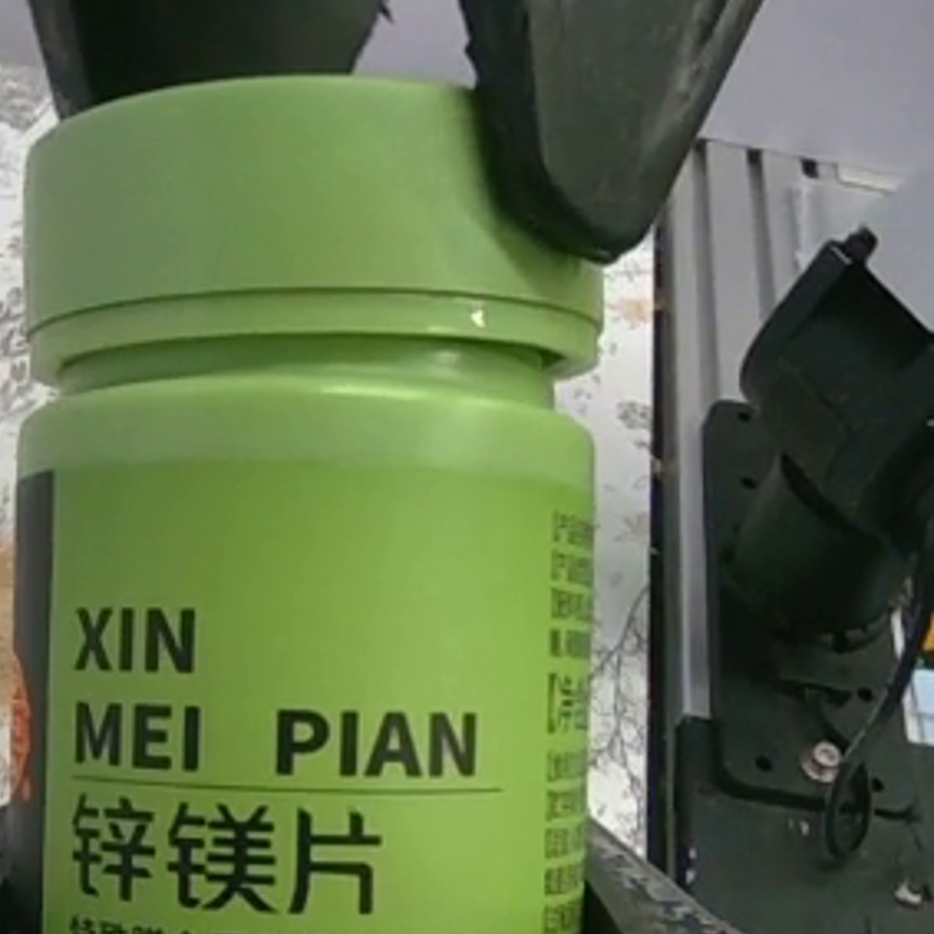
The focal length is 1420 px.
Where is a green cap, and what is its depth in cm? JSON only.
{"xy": [252, 209], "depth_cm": 10.1}
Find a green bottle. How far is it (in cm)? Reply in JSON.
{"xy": [301, 496], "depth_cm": 9.9}
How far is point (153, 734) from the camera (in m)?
0.101
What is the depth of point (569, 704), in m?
0.111
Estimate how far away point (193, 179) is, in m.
0.102
